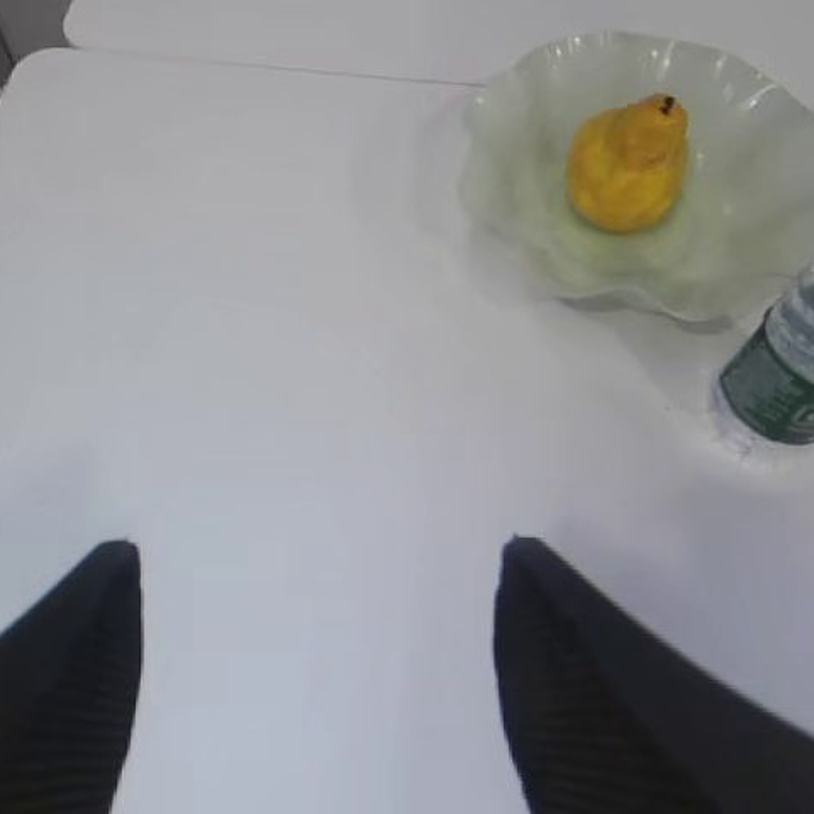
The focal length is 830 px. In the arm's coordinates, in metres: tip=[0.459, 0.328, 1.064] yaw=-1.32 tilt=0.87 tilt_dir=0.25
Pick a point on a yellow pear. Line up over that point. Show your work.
Yellow pear: pixel (628, 153)
Where the gripper would land: (309, 768)
Gap right in the picture ≈ 0.176 m
Gap up in the picture ≈ 0.310 m
Picture right, in the arm's axes = (cos(yaw), sin(yaw)) = (cos(-1.32), sin(-1.32)) = (0.248, -0.969)
Picture up, in the arm's axes = (-sin(yaw), cos(yaw)) = (0.969, 0.248)
Move = gap right × picture right + gap up × picture up = 0.176 × (0.248, -0.969) + 0.310 × (0.969, 0.248) = (0.344, -0.094) m
New position = tip + move = (0.459, 0.328) + (0.344, -0.094) = (0.803, 0.234) m
Distance to move = √(0.344² + (-0.094)²) = 0.357 m
Already lined up (within 0.02 m)? 0.357 ≥ 0.02, so no
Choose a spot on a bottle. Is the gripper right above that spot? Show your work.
Bottle: pixel (782, 385)
Where the gripper would land: (309, 768)
Gap right in the picture ≈ 0.217 m
Gap up in the picture ≈ 0.158 m
Picture right, in the arm's axes = (cos(yaw), sin(yaw)) = (cos(-1.32), sin(-1.32)) = (0.248, -0.969)
Picture up, in the arm's axes = (-sin(yaw), cos(yaw)) = (0.969, 0.248)
Move = gap right × picture right + gap up × picture up = 0.217 × (0.248, -0.969) + 0.158 × (0.969, 0.248) = (0.207, -0.171) m
New position = tip + move = (0.459, 0.328) + (0.207, -0.171) = (0.666, 0.157) m
Distance to move = √(0.207² + (-0.171)²) = 0.268 m
Lined up (within 0.02 m)? 0.268 ≥ 0.02, so no
